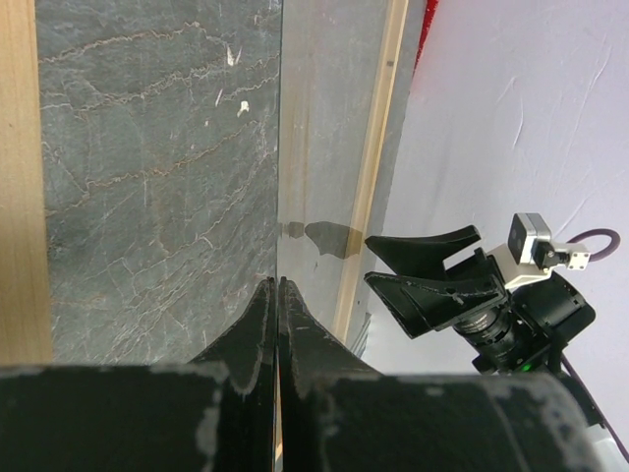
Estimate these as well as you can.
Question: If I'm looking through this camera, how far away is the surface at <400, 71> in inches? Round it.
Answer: 21

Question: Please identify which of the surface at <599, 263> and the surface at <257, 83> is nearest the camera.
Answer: surface at <257, 83>

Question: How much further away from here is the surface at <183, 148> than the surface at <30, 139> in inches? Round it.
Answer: 3

